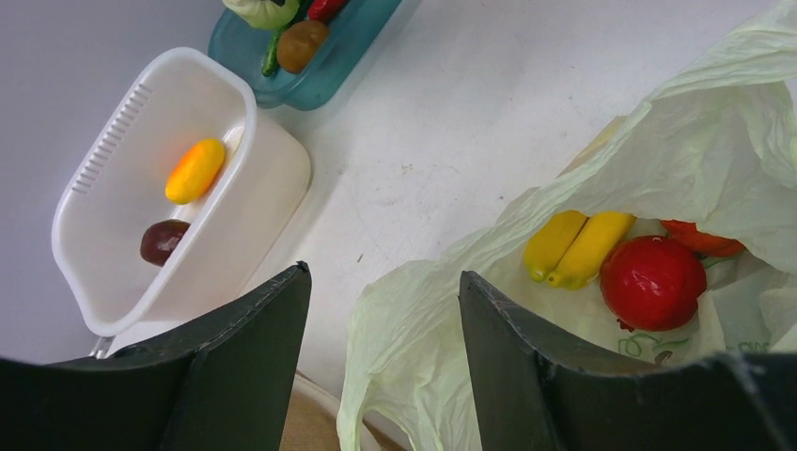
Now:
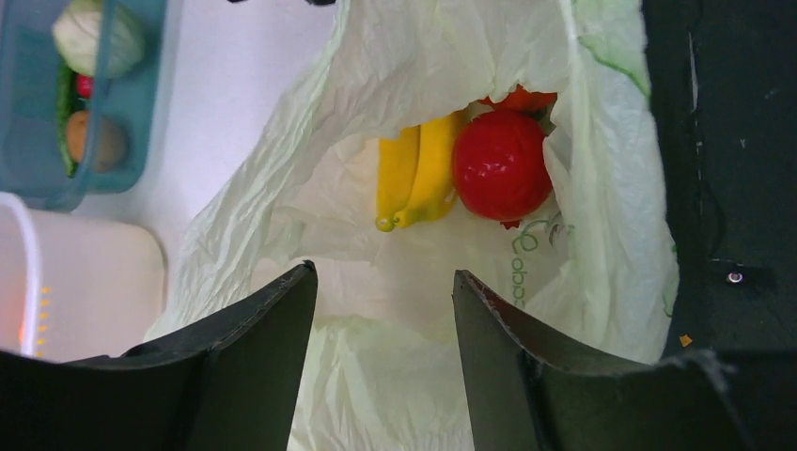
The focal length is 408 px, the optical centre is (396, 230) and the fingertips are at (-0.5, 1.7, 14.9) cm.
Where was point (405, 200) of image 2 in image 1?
[555, 262]
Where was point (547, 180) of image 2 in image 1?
[685, 319]
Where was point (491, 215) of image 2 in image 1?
[623, 315]
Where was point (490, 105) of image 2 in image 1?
[668, 230]
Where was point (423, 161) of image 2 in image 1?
[585, 239]
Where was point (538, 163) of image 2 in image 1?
[689, 302]
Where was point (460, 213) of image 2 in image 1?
[587, 293]
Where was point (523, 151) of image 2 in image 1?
[684, 288]
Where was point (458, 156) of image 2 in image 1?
[624, 258]
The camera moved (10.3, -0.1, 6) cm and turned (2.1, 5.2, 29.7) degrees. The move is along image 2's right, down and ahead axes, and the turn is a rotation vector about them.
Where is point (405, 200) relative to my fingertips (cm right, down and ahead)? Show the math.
In image 1: (555, 262)
Lens distortion: small
Corrected for the turn = (555, 262) rotated by (-2.1, -5.2, -29.7) degrees = (514, 204)
Parallax in x = 514 - 405 = 109 px
Pixels from centre = 514 - 396 = 118 px
Depth = (focal length * move right - pixels from centre * move ahead) / parallax = (408 * 10.3 - 118 * 6) / 109 = (4202.4 - 708) / 109 = 3494.4 / 109 = 32.1 cm
Right of the camera = (x - centre x) * depth / focal length = (405 - 396) * 32.1 / 408 = 0.7 cm
Down from the camera = (y - centre y) * depth / focal length = (200 - 230) * 32.1 / 408 = -2.4 cm
From the fingertips = (right, down, depth) - fingertips = (0.7, -2.4, 32.1) - (-0.5, 1.7, 14.9) = (1.2, -4.1, 17.2) cm
Would the fingertips close on that exact spot? no
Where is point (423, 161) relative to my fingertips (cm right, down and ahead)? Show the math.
In image 1: (585, 239)
Lens distortion: small
Corrected for the turn = (585, 239) rotated by (-2.1, -5.2, -29.7) degrees = (527, 171)
Parallax in x = 527 - 423 = 104 px
Pixels from centre = 527 - 396 = 131 px
Depth = (focal length * move right - pixels from centre * move ahead) / parallax = (408 * 10.3 - 131 * 6) / 104 = (4202.4 - 786) / 104 = 3416.4 / 104 = 32.9 cm
Right of the camera = (x - centre x) * depth / focal length = (423 - 396) * 32.9 / 408 = 2.2 cm
Down from the camera = (y - centre y) * depth / focal length = (161 - 230) * 32.9 / 408 = -5.6 cm
From the fingertips = (right, down, depth) - fingertips = (2.2, -5.6, 32.9) - (-0.5, 1.7, 14.9) = (2.7, -7.3, 18.0) cm
Would the fingertips close on that exact spot? no
